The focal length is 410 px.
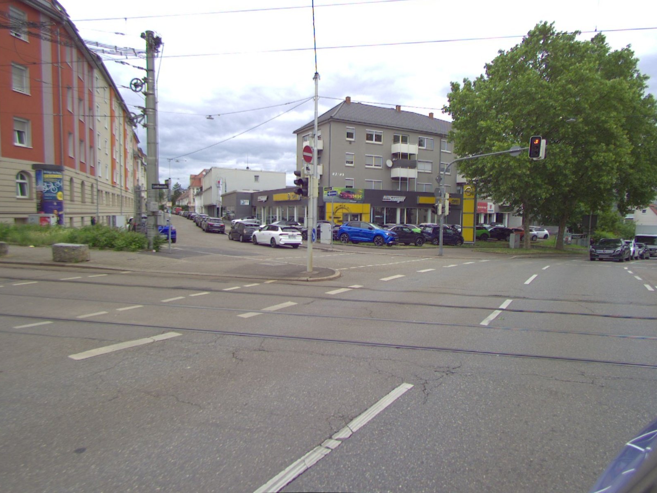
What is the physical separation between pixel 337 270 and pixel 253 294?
4190 mm

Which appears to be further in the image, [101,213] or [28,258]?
[101,213]

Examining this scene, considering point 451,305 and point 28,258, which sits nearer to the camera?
point 451,305

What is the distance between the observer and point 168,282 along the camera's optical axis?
10.2 metres

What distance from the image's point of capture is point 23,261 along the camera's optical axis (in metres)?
12.6

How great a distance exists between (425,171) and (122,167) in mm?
41626

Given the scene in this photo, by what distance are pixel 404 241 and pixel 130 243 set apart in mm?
23099

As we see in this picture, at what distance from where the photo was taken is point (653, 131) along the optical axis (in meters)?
34.1

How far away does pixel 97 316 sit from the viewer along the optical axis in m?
6.74

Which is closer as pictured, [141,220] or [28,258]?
[28,258]

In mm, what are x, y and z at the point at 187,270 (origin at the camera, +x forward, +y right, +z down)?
(11932, -4194, 702)

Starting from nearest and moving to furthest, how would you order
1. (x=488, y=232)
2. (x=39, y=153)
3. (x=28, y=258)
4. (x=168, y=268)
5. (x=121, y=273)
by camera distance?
(x=121, y=273) → (x=168, y=268) → (x=28, y=258) → (x=39, y=153) → (x=488, y=232)

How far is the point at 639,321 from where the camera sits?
732 centimetres

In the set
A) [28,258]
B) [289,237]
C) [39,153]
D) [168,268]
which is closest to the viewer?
[168,268]

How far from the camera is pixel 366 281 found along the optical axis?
11263 millimetres

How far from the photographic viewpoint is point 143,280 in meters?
10.4

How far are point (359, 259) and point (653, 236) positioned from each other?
40420mm

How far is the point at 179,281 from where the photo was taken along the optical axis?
10.3m

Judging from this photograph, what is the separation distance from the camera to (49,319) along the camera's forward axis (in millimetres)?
6421

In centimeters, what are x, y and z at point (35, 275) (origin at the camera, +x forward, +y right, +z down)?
(1060, -785, 75)

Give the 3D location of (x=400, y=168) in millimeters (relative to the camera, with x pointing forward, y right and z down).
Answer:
(48658, 8469, -8915)

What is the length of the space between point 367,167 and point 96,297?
4206 cm

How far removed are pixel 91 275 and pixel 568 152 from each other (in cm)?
3002
